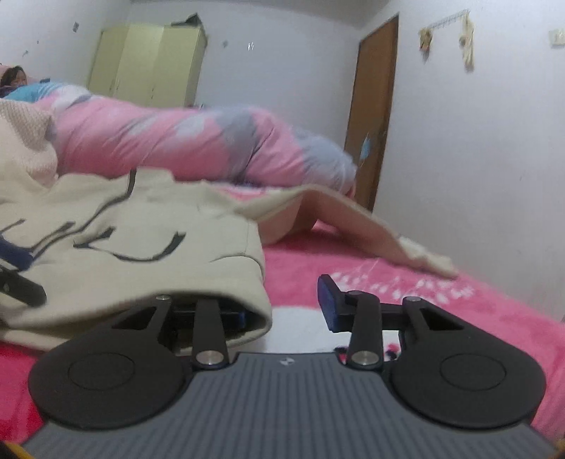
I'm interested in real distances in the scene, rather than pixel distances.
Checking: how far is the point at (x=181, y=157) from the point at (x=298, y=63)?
About 2.46 m apart.

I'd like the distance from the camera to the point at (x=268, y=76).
The point at (x=268, y=76) sits about 2.52 m away.

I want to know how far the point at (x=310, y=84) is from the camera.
2.58 m.

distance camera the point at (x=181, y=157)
Its depth is about 0.68 m.

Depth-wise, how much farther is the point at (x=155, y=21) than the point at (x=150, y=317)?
The point at (x=155, y=21) sits 2.03 m further back.

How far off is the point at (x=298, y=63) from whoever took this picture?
2.51 m, roughly.

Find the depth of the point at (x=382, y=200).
Approximately 1.82 m.

